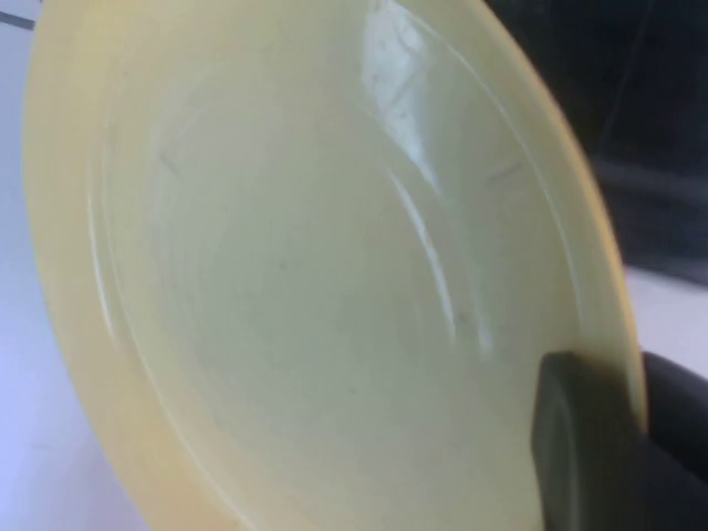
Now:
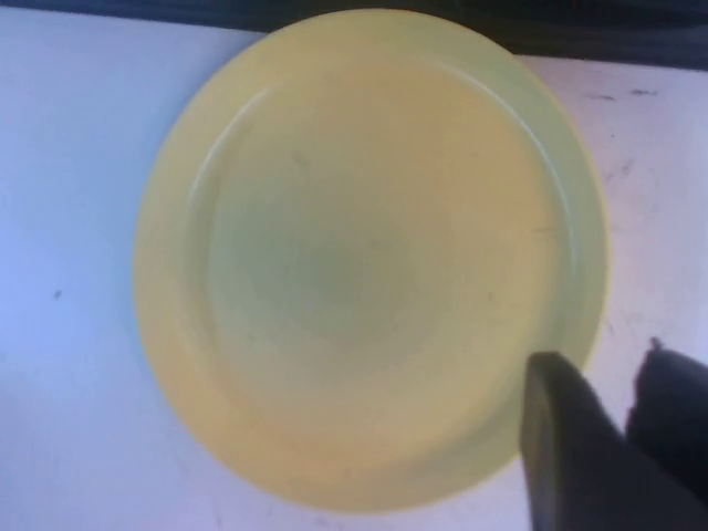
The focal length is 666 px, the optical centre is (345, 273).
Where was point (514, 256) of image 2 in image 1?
hidden
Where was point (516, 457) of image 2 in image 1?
[531, 527]
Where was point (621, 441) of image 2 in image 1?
on the gripper
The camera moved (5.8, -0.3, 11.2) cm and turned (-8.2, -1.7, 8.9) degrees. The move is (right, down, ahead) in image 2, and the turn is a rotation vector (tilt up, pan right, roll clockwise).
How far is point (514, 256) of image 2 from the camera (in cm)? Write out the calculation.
In image 1: hidden, so can't triangulate
Depth by eye ≈ 24.7 cm
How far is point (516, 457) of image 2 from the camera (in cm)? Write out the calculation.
In image 1: (531, 527)
Lens distortion: small
Without the rotation = (531, 527) rotated by (8.2, 1.7, -8.9) degrees = (573, 393)
Shift in y = 393 - 457 = -64 px
Pixels from centre = 393 - 273 = 120 px
Depth = (focal length * move down - pixels from centre * move ahead) / shift = (666 * (-0.3) - 120 * 11.2) / (-64) = (-199.8 - 1344) / (-64) = -1543.8 / (-64) = 24.1 cm
